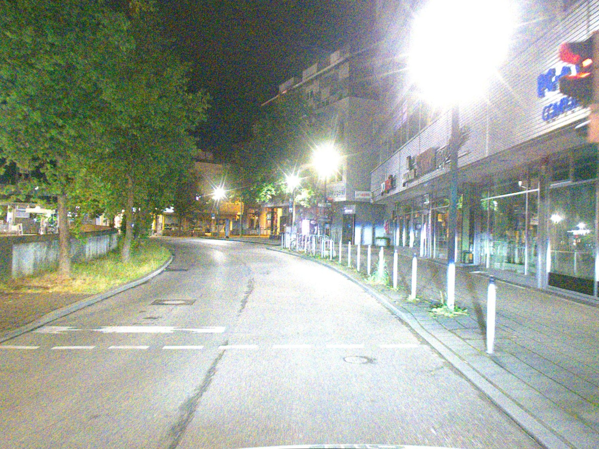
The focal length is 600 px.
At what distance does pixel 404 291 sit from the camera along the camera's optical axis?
13.6 m

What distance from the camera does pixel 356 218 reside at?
4719cm

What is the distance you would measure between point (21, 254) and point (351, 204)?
3427 centimetres

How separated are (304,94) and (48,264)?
142ft

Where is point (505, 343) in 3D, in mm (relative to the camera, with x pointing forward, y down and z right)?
(7792, 1480, 2684)

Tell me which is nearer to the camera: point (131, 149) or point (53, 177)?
point (53, 177)

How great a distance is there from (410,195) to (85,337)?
77.0 ft

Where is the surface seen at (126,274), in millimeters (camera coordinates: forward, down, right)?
(18186, 1408, -5126)

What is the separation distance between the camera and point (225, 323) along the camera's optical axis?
9.85m

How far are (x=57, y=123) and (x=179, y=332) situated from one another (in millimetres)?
6724

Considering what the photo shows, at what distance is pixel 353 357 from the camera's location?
717 centimetres

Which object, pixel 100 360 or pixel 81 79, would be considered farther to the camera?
pixel 81 79

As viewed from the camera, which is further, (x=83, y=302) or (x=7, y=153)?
(x=7, y=153)

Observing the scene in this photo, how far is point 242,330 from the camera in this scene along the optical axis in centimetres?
914

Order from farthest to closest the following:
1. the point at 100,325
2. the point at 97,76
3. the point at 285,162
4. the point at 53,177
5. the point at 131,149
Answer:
the point at 285,162 > the point at 131,149 > the point at 53,177 > the point at 97,76 > the point at 100,325

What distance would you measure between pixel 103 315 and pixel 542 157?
35.8 feet

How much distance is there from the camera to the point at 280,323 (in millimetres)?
9833

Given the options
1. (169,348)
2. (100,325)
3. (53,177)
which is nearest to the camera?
(169,348)

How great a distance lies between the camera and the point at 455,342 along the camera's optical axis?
7.92 metres

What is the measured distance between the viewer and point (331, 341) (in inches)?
323

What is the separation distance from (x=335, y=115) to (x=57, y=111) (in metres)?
37.0

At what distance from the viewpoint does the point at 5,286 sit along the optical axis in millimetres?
13113

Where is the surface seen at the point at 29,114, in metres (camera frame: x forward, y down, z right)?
(13.35, -2.28, -5.84)
